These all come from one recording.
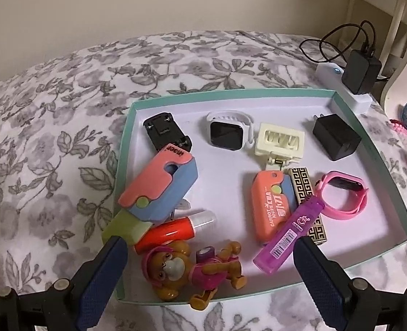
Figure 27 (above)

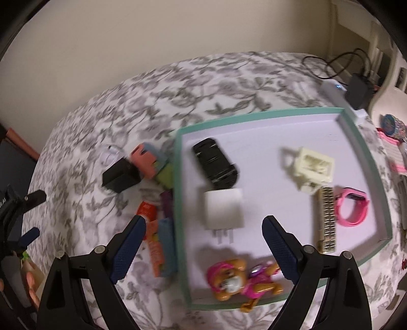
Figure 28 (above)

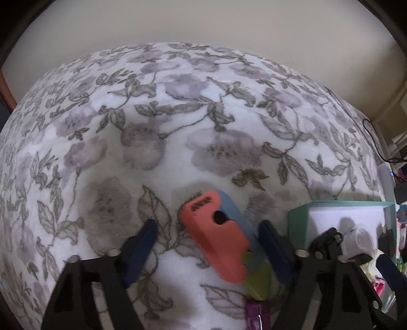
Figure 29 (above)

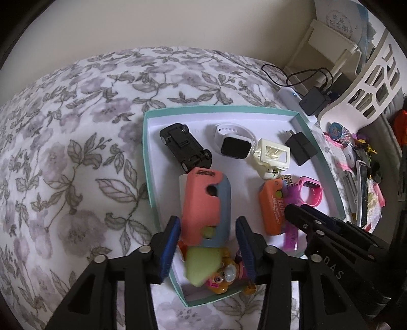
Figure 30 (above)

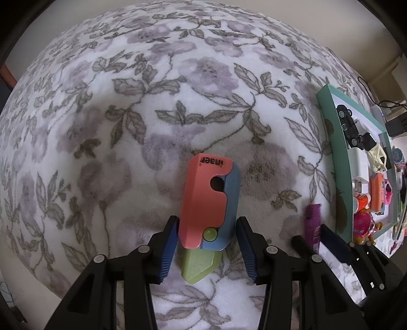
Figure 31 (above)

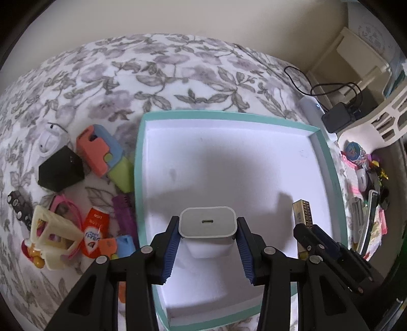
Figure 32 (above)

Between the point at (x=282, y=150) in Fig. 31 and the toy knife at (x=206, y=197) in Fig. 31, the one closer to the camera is the toy knife at (x=206, y=197) in Fig. 31.
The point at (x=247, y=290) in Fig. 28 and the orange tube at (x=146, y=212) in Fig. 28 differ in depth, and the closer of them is the point at (x=247, y=290) in Fig. 28.
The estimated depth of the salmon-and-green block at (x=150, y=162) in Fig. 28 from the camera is twenty-two centimetres.
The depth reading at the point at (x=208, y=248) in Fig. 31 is ten centimetres.
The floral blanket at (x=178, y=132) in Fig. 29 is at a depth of fifteen centimetres.
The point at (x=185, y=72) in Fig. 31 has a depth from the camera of fifteen centimetres.
